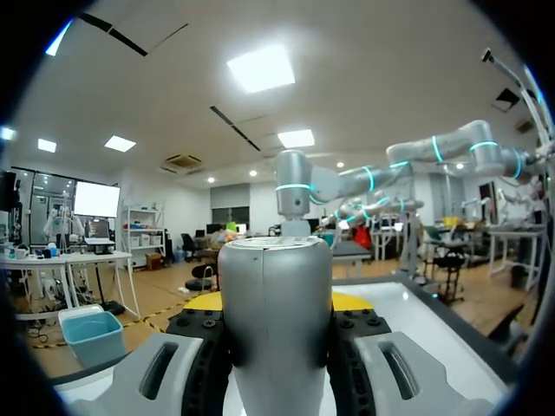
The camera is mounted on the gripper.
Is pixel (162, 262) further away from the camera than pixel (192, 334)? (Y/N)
Y
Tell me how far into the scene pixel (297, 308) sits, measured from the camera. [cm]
6 cm
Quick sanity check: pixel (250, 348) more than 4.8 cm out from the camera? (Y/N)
Y
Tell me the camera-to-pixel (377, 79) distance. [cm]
152 cm
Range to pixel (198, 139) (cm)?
293 cm
